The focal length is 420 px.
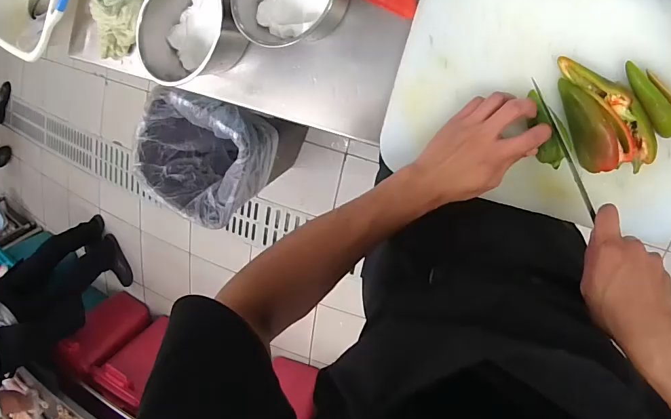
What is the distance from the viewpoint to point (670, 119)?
330 millimetres

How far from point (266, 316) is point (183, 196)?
75.8 cm

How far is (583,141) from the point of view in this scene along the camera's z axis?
0.379 m

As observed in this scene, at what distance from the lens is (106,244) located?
2016 mm

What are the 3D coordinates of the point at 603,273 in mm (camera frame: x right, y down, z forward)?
(212, 56, 287)

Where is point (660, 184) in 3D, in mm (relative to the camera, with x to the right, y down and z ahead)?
(369, -28, 378)

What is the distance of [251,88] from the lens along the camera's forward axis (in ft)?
1.699

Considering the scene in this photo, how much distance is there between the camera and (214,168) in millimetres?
1151

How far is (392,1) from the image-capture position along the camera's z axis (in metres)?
0.422

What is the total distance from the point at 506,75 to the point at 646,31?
175mm

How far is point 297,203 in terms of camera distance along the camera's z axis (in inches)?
61.16

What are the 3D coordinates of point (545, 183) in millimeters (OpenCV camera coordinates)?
(240, -29, 438)

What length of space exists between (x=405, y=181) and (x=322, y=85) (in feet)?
0.554

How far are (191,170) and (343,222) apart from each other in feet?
2.601

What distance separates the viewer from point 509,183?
0.463 metres

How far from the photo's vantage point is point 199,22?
521 mm
